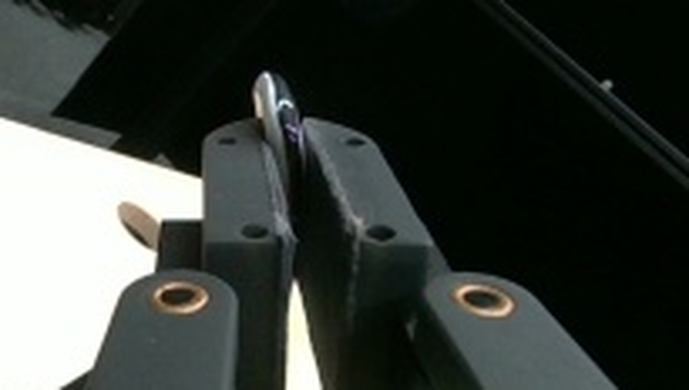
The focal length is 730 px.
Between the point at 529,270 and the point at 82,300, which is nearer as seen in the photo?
the point at 82,300

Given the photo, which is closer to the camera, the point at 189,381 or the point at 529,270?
the point at 189,381

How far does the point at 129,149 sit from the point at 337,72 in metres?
0.55

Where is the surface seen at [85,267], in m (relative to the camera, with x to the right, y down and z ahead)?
(-0.159, 0.045, 0.434)

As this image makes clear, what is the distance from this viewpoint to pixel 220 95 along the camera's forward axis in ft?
5.71

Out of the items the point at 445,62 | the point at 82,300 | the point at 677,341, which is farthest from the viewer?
the point at 445,62

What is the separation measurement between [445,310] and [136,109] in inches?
68.38

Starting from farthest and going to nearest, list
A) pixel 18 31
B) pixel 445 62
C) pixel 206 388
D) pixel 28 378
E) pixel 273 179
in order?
pixel 18 31
pixel 445 62
pixel 28 378
pixel 273 179
pixel 206 388

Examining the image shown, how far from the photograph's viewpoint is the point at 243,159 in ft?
0.32

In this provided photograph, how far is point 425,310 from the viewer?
73 millimetres

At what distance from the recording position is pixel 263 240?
0.08 m

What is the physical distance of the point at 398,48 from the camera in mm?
1610

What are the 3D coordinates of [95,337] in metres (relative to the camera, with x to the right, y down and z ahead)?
(-0.138, 0.080, 0.395)

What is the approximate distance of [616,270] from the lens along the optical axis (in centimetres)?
137.2

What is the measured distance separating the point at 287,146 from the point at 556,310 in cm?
137.3

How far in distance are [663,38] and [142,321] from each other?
1458 mm

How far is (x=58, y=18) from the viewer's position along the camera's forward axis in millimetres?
2466

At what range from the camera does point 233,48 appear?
65.17 inches

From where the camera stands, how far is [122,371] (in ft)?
0.19

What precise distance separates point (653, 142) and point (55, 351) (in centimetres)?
118.0

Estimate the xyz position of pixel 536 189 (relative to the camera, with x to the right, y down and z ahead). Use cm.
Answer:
(34.7, -1.4, 144.5)

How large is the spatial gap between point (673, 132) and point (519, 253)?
335 mm

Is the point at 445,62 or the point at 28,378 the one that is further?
the point at 445,62
